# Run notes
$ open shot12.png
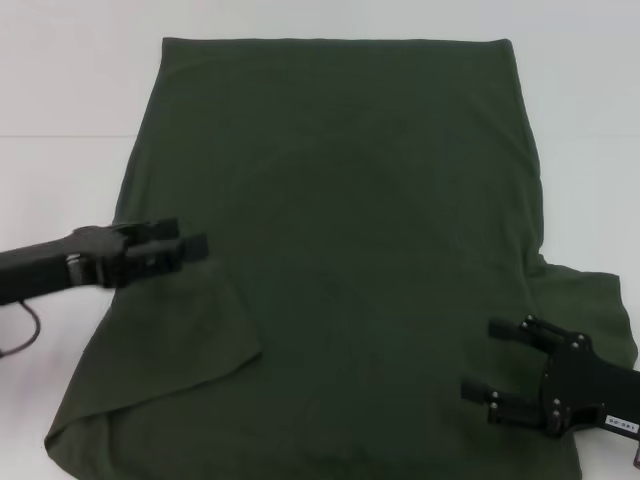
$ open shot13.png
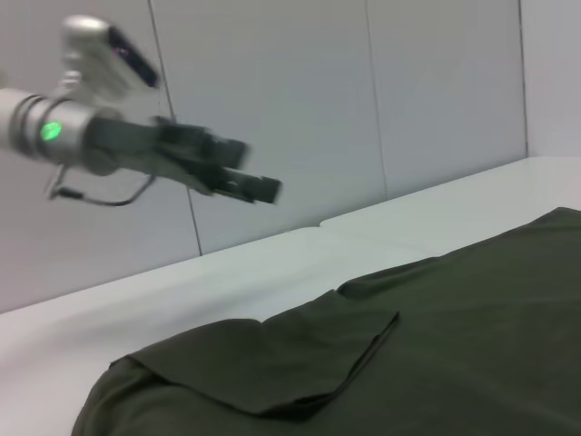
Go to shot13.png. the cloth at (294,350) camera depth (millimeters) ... 488
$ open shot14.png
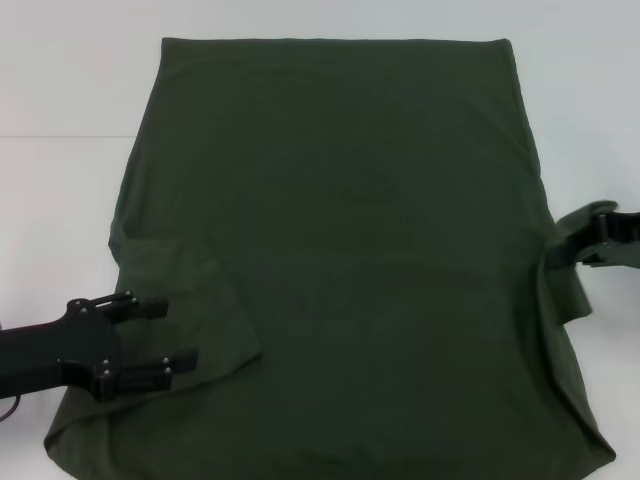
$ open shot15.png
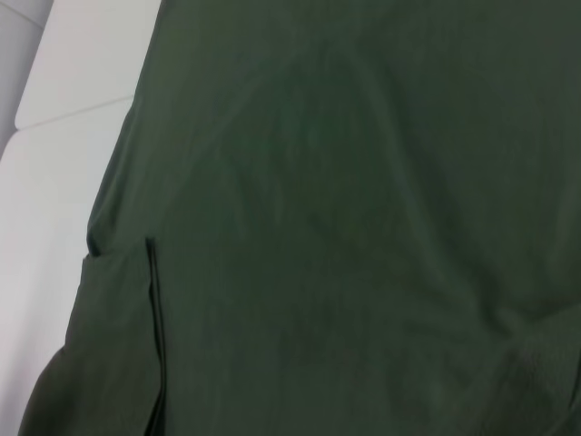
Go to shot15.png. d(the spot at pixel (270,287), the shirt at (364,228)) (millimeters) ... 84
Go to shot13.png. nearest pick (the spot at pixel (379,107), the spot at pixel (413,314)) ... spot at pixel (413,314)
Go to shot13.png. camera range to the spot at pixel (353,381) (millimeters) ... 425
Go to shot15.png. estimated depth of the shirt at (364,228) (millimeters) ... 358
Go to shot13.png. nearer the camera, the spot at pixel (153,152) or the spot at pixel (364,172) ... spot at pixel (153,152)
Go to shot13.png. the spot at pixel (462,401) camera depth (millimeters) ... 377
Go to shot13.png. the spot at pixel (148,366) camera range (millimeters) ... 475
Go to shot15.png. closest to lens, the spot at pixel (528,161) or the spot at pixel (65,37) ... spot at pixel (528,161)
